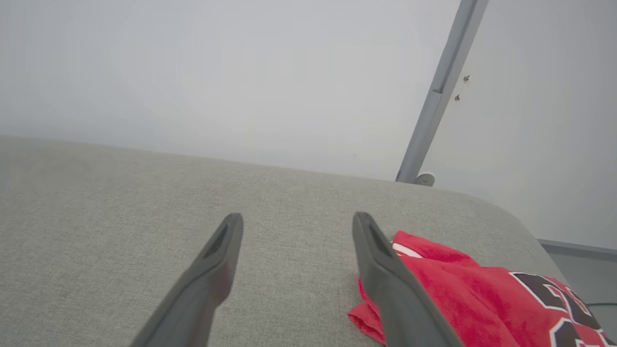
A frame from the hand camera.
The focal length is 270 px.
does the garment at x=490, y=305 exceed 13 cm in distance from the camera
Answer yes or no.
Yes.
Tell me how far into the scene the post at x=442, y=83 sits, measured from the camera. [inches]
Approximately 21.5 in.
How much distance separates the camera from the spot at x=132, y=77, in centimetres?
Approximately 49.1 cm.
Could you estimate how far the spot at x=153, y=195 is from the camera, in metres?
Approximately 0.317 m.
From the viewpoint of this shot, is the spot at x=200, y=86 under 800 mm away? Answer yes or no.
Yes.
